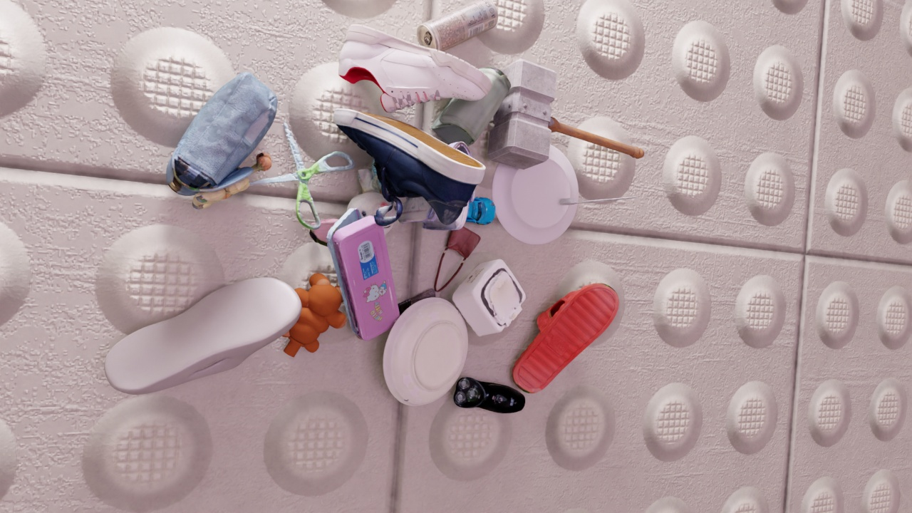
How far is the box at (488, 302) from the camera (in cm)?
110.3
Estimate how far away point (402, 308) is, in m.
1.073
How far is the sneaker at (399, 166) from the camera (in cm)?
94.7
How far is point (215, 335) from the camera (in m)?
0.883
